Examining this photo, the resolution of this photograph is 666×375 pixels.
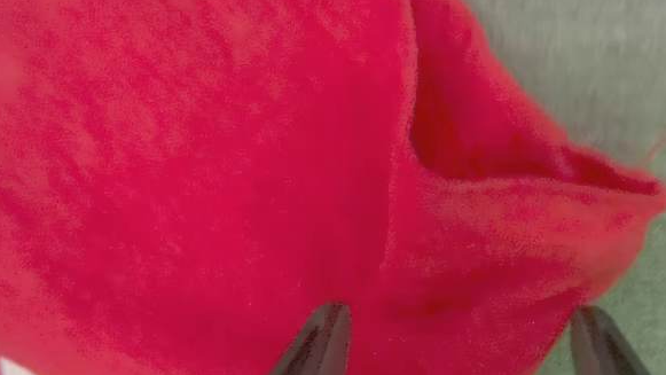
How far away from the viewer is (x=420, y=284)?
0.12 meters

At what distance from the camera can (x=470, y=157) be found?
0.369 ft

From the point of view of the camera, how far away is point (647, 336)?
11.2 centimetres

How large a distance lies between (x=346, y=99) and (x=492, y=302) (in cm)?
5.2

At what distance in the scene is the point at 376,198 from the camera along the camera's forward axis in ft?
0.39

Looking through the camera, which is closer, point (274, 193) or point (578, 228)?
point (578, 228)

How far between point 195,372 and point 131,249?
32 millimetres

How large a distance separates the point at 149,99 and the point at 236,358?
6.1 centimetres

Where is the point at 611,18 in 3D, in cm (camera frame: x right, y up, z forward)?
(5.8, 3.6, 11.1)

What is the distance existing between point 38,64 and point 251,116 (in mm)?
52

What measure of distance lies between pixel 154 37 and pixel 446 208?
0.247ft

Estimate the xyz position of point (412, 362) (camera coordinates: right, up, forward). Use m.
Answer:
(0.017, -0.037, 0.118)

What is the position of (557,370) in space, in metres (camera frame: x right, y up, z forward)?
(0.050, -0.042, 0.118)

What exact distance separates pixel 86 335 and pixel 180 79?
0.06 meters

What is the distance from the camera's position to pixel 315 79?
12.4 cm

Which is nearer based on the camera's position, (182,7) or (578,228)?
(578,228)

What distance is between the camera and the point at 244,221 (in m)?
0.13

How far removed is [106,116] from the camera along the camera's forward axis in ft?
0.46

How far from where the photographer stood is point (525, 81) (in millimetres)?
116

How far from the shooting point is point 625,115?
11.1 cm
